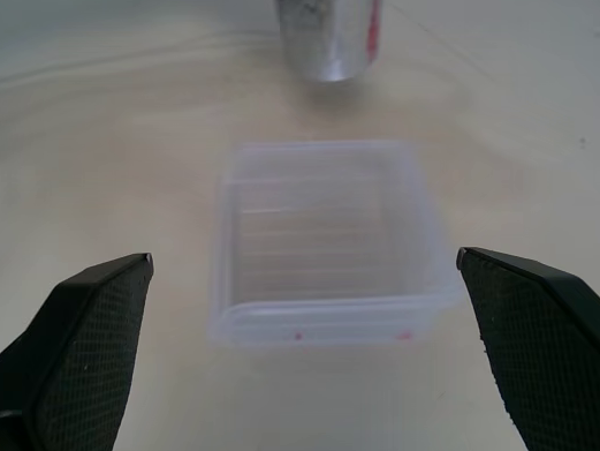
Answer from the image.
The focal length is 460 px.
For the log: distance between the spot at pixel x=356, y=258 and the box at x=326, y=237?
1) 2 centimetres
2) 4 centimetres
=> 1) 2 centimetres
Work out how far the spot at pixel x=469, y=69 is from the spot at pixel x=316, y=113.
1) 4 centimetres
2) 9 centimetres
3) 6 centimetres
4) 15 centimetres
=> 4) 15 centimetres
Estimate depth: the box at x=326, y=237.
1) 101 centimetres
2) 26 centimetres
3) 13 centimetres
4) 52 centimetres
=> 2) 26 centimetres
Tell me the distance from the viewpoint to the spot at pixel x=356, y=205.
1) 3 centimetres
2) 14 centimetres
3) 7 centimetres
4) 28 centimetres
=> 4) 28 centimetres
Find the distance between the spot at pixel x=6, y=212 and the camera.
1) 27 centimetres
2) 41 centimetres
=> 1) 27 centimetres
